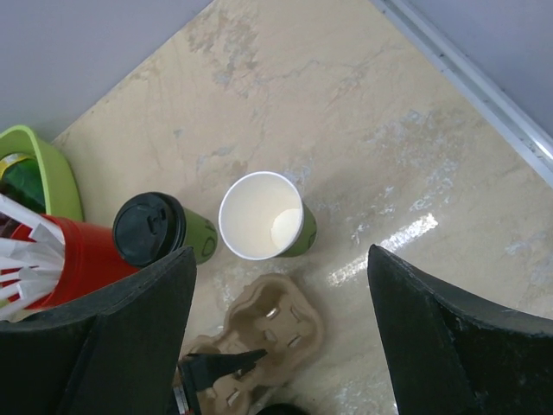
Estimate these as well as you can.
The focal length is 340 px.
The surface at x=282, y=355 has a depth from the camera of 39.6 cm.
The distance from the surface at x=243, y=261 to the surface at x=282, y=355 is 12.7 cm.
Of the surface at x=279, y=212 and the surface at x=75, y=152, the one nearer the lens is the surface at x=279, y=212.
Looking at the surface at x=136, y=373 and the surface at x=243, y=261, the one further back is the surface at x=243, y=261.
